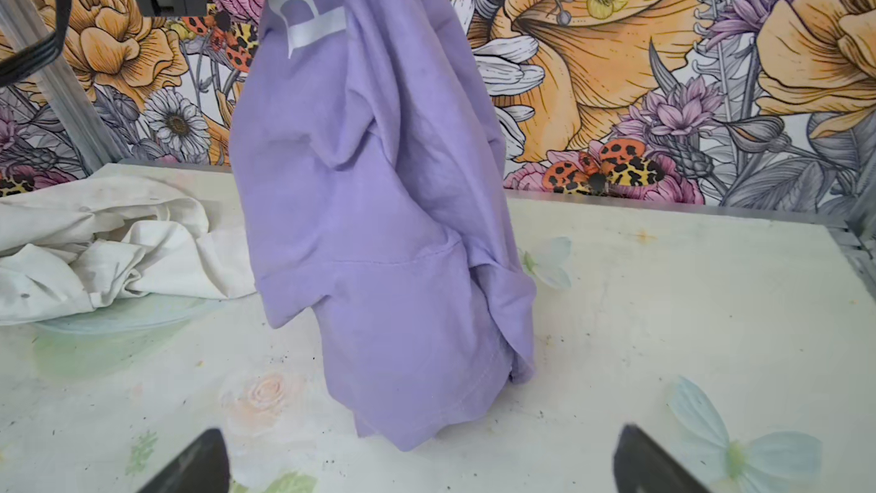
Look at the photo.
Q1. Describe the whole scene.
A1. A purple garment or cloth hangs down over a pale table surface decorated with faded flowers and leaves. A crumpled white cloth lies on the left, and a bold floral backdrop runs along the back. Two dark, blurry gripper tips show at the bottom edge.

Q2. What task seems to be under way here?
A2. Handling laundry, perhaps folding it

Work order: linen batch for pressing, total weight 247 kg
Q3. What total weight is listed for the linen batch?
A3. 247 kg

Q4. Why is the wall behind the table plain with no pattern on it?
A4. It isn't plain; the backdrop is covered in a colourful pattern of large flowers and spotted butterflies.

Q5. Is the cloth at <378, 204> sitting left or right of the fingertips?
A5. left

